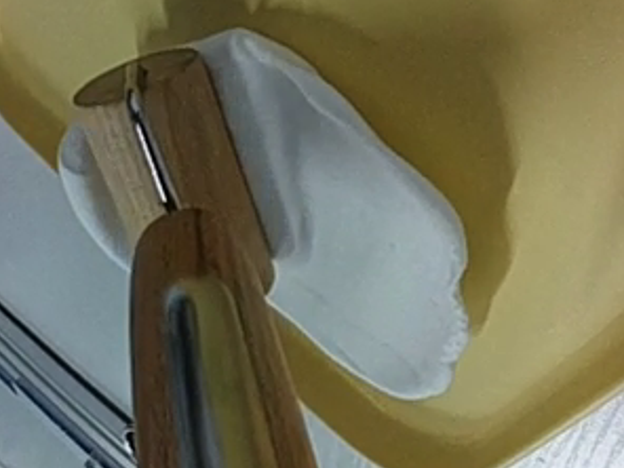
The camera's distance to point <589, 121> comes out to 4.6 inches.
The camera's distance to point <422, 426> comes out to 7.8 inches.
The camera's distance to point <591, 289> comes out to 5.3 inches.
